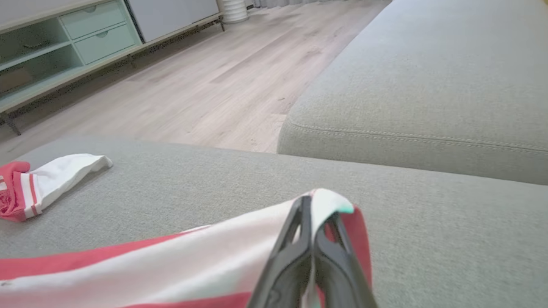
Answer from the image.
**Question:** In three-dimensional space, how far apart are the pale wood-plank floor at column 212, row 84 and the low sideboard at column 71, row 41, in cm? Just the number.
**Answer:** 87

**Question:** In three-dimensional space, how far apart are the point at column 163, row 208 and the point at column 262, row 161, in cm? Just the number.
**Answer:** 13

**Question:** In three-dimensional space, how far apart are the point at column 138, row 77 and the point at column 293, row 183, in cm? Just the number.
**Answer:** 221

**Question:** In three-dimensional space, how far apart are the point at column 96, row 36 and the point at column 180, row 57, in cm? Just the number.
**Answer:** 58

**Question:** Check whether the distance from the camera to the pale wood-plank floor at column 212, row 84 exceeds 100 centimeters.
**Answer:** Yes.

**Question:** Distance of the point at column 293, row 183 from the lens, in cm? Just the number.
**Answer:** 32

